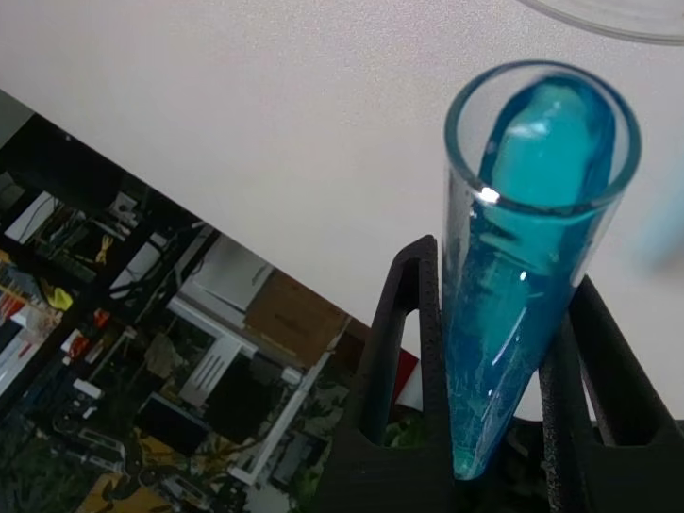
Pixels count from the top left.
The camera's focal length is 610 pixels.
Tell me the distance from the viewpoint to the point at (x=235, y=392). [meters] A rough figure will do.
2.88 meters
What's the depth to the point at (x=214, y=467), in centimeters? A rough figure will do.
287 centimeters
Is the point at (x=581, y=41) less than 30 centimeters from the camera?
yes
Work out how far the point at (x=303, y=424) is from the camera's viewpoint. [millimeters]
3046 millimeters
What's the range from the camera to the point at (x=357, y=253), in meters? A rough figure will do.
0.35 meters
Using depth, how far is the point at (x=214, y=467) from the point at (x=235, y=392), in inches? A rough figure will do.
14 inches
